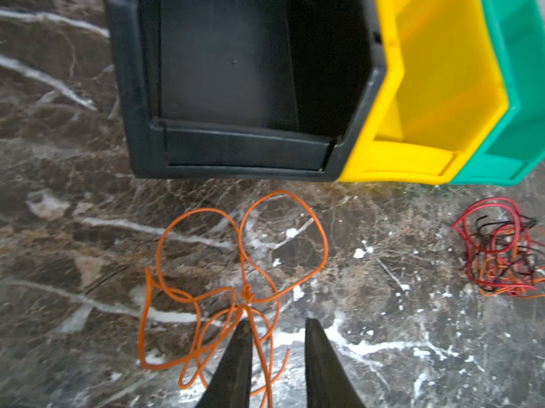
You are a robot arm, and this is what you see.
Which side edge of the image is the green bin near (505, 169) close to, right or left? Right
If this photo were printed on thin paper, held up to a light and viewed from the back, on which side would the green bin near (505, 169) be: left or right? Left
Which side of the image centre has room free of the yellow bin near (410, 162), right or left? Left
